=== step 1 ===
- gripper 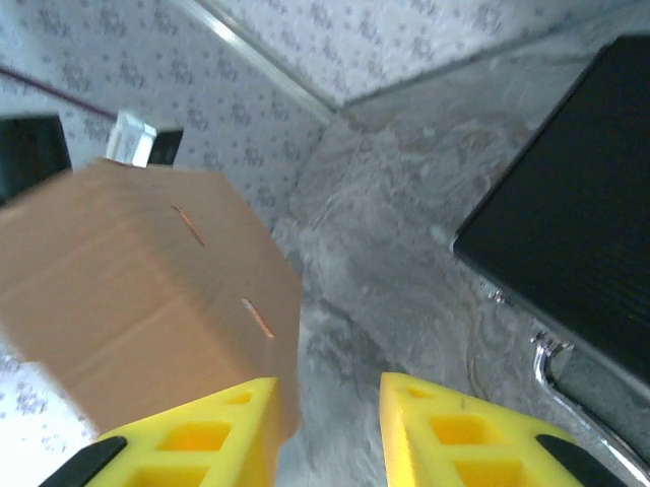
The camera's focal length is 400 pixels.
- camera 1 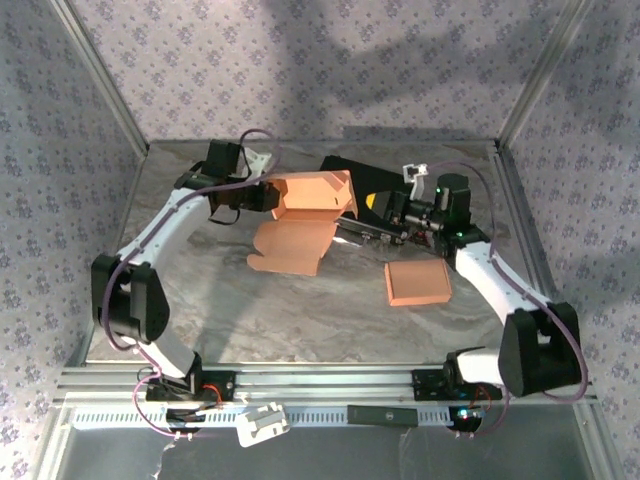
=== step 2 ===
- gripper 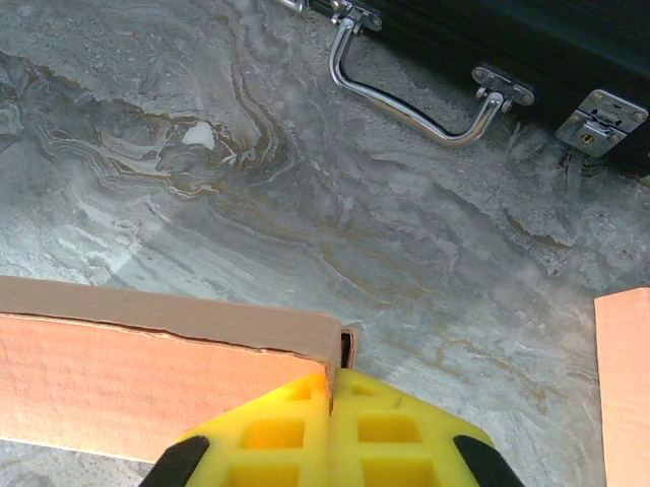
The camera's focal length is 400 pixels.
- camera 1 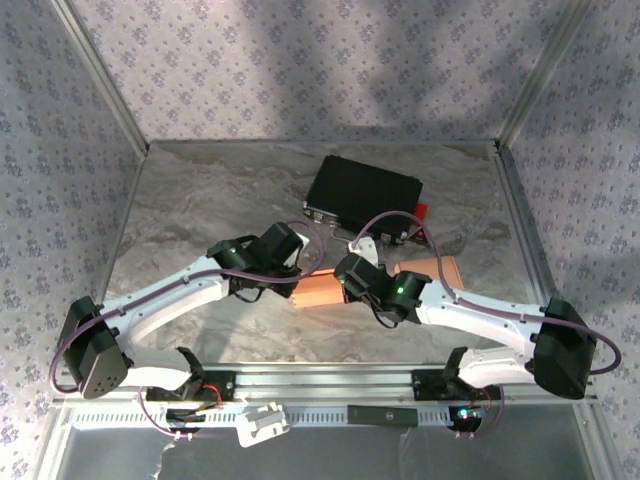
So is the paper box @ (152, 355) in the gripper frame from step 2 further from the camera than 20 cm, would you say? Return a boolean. False
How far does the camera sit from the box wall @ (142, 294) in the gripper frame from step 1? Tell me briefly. It's about 11 cm away.
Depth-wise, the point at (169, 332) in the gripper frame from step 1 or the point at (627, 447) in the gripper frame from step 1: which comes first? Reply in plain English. The point at (169, 332) in the gripper frame from step 1, it seems.
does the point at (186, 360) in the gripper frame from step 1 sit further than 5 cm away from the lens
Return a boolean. True
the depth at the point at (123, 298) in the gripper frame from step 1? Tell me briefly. 11 cm, roughly.
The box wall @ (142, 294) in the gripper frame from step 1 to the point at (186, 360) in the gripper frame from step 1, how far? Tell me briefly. 2 cm or so.
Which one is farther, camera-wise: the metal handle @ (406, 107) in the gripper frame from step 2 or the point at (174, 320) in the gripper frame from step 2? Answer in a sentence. My answer is the metal handle @ (406, 107) in the gripper frame from step 2.
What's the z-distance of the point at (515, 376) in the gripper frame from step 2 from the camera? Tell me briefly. 20 cm or so.
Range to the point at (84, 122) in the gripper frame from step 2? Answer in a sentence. The camera is 26 cm from the point at (84, 122) in the gripper frame from step 2.
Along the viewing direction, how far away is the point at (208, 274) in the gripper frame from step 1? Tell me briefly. Close to 13 cm.
